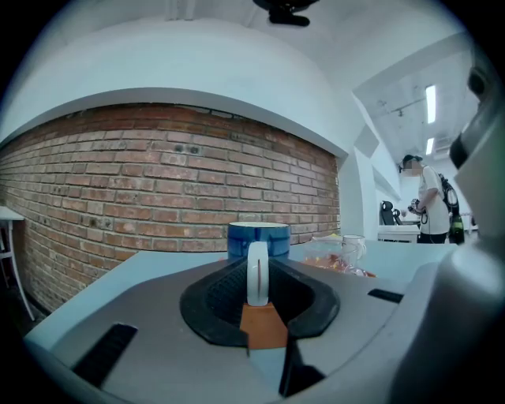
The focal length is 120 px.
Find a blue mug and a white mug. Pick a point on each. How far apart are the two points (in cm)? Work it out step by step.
Blue mug: pixel (242, 233), depth ≈ 11.8 cm
White mug: pixel (349, 239), depth ≈ 31.9 cm
Difference in the image plane ≈ 33.4 cm
Depth difference = 31.9 − 11.8 = 20.1 cm
Straight-line distance = √(difference in the image plane² + depth difference²) = √(33.4² + 20.1²) = 39.0 cm
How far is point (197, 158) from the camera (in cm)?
47.5
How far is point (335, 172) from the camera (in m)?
0.879
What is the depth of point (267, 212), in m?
0.582
